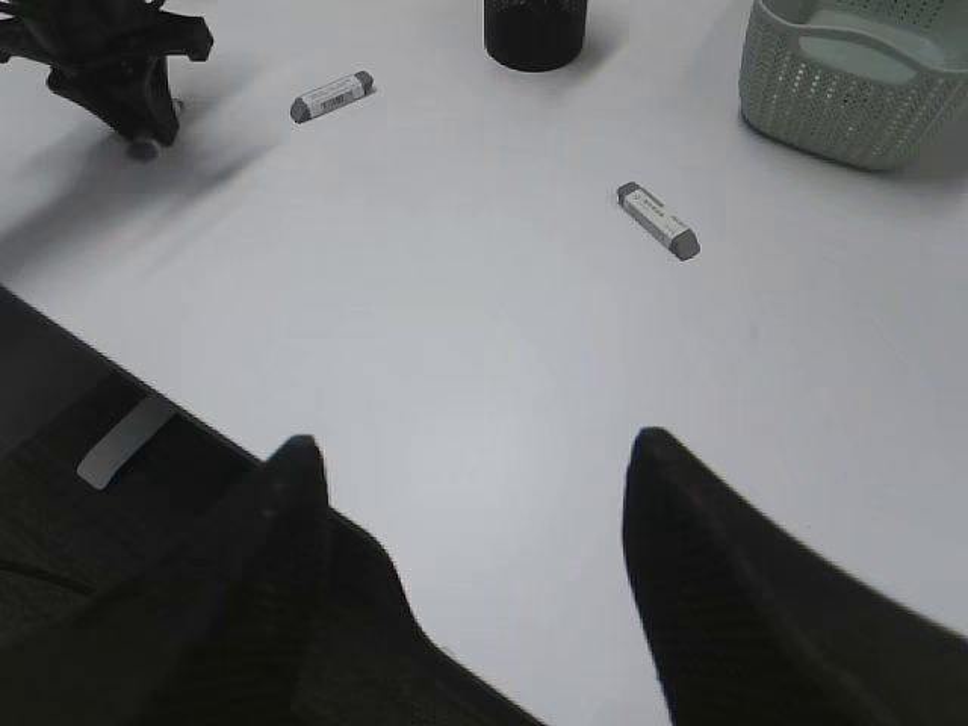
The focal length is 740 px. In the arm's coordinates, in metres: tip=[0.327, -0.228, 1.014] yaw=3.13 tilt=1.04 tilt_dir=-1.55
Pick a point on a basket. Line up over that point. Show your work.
Basket: pixel (855, 82)
Going straight down, the gripper lands at: (498, 718)
Gap right in the picture ≈ 0.221 m
Gap up in the picture ≈ 0.325 m
Picture right, in the arm's axes = (cos(yaw), sin(yaw)) = (cos(3.13), sin(3.13)) = (-1.000, 0.012)
Picture up, in the arm's axes = (-sin(yaw), cos(yaw)) = (-0.012, -1.000)
Move = gap right · picture right + gap up · picture up = 0.221 · (-1.000, 0.012) + 0.325 · (-0.012, -1.000) = (-0.225, -0.322) m
Target = tip + move = (0.327, -0.228) + (-0.225, -0.322) = (0.102, -0.550) m
Length of the move = √((-0.225)² + (-0.322)²) = 0.393 m
Lined up before moving (within 0.02 m)? 0.393 ≥ 0.02, so no
